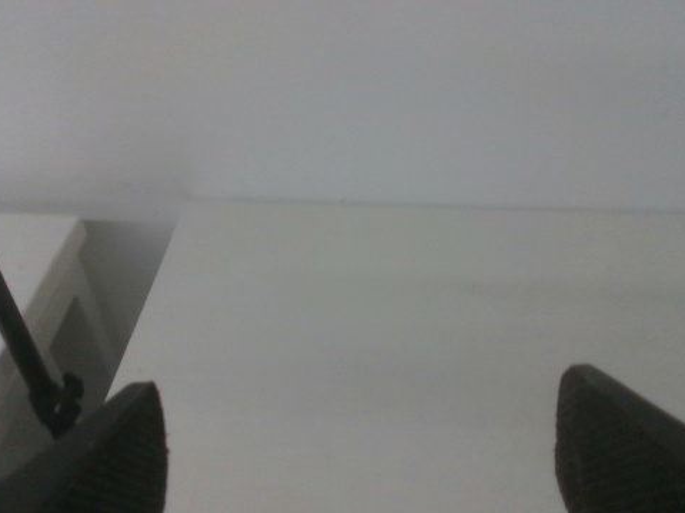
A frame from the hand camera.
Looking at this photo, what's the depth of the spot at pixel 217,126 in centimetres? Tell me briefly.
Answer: Looks like 62.3 cm.
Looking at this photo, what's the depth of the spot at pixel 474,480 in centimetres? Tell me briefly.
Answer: Looks like 43.4 cm.
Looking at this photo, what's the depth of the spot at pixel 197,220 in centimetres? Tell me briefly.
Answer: Looks like 66.6 cm.
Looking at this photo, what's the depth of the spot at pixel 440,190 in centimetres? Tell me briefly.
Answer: Looks like 65.5 cm.
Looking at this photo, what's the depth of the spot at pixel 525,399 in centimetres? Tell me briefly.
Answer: Looks like 48.2 cm.
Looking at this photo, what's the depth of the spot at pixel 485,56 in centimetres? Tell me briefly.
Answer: Looks like 56.3 cm.
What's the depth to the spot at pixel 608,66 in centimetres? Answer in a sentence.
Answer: It's 56.3 cm away.
